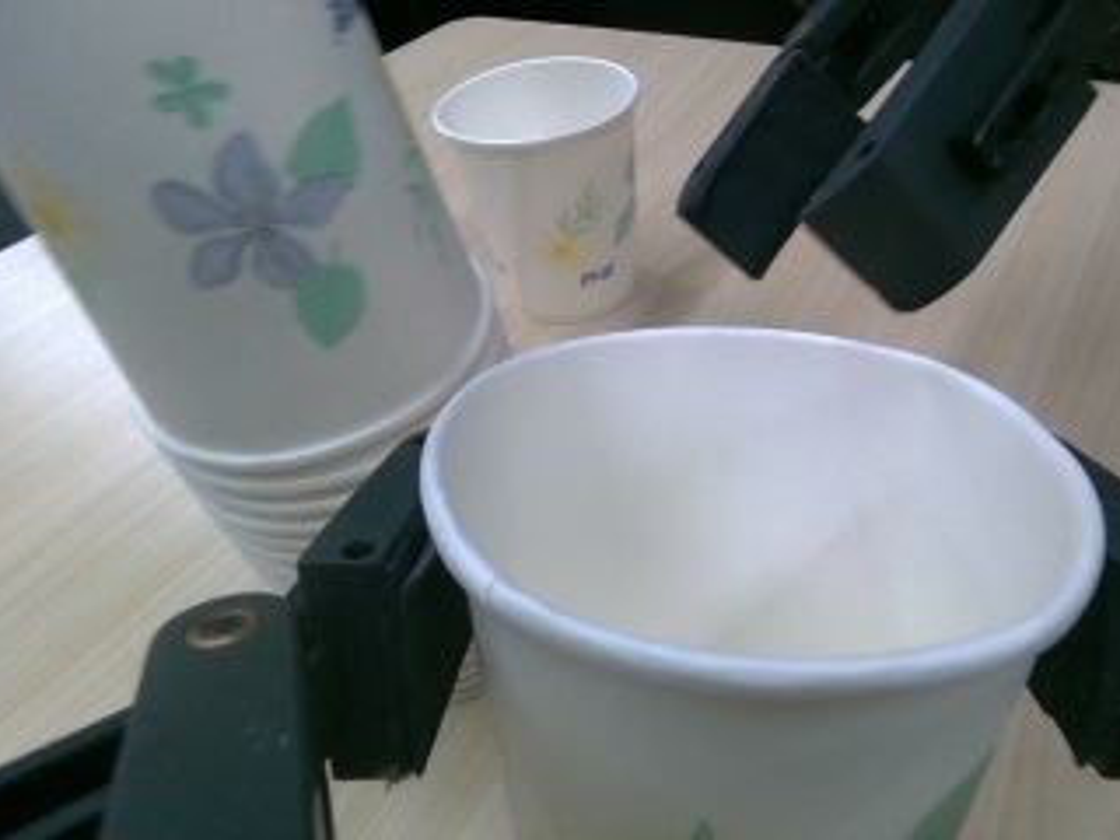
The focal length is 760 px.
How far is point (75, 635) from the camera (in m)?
0.22
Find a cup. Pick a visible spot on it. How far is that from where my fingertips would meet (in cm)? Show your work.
Where the fingertips would meet: at (713, 470), depth: about 11.4 cm
Cup: at (764, 523), depth: about 11.0 cm
Ahead = object depth - fingertip depth = 11.0 - 11.4 = -0.4 cm
Right of the fingertips: about 0.7 cm
Down from the fingertips: about 0.7 cm
Straight-line distance = sqrt(ahead^2 + right^2 + down^2) = sqrt((-0.4)^2 + 0.7^2 + 0.7^2) = 1.1 cm
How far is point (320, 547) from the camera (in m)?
0.07
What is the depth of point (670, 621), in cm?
11.3
